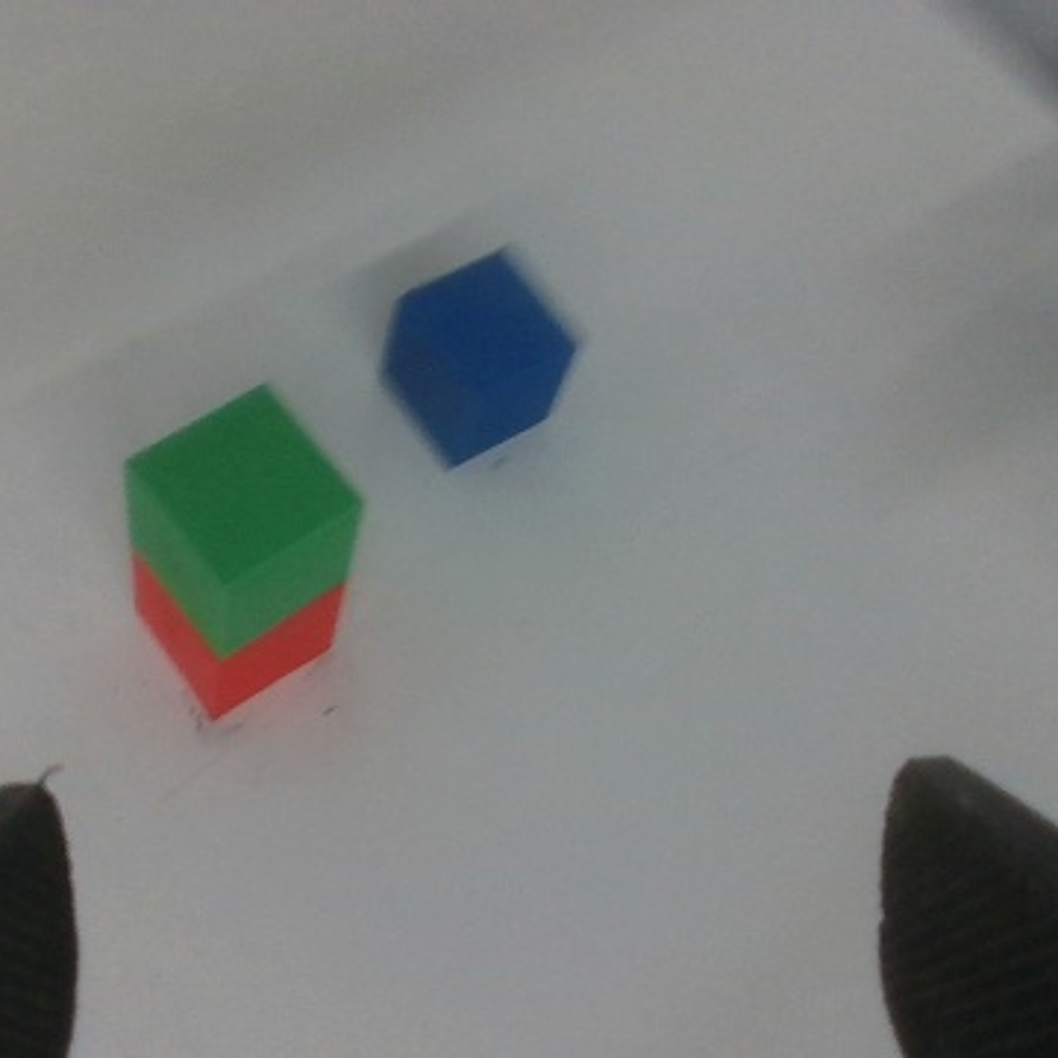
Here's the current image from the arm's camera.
[request] From the camera's viewpoint, should the green cube at pixel column 239, row 498 be moved left or right to close the sideways gap to the blue cube at pixel column 480, row 348?
a) left
b) right
[reply] b
[request] To drag a cursor across this photo from the green cube at pixel column 239, row 498 to the blue cube at pixel column 480, row 348, which way would you move the mouse, left or right?
a) right
b) left
[reply] a
